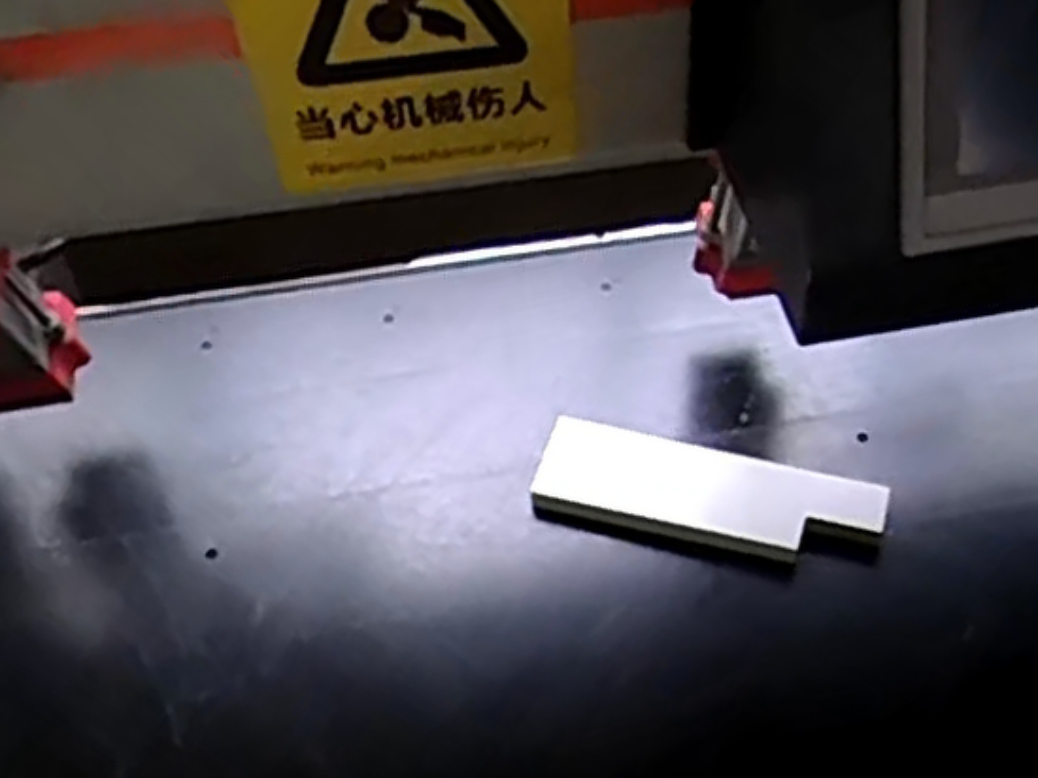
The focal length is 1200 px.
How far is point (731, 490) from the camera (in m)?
0.819
